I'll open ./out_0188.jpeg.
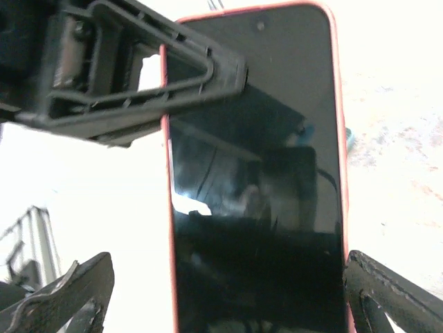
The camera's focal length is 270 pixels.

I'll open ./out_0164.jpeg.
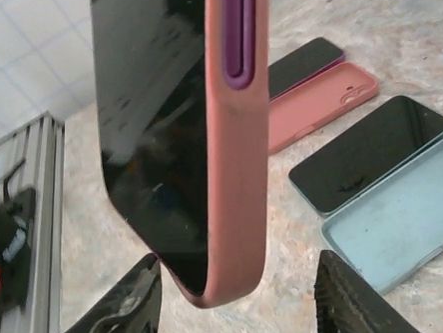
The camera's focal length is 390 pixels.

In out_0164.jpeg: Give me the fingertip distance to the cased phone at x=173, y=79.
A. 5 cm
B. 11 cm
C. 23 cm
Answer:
A. 5 cm
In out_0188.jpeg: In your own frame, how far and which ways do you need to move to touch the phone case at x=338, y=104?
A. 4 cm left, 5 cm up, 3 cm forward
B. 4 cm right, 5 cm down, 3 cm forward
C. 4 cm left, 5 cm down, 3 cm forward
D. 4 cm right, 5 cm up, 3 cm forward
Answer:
D. 4 cm right, 5 cm up, 3 cm forward
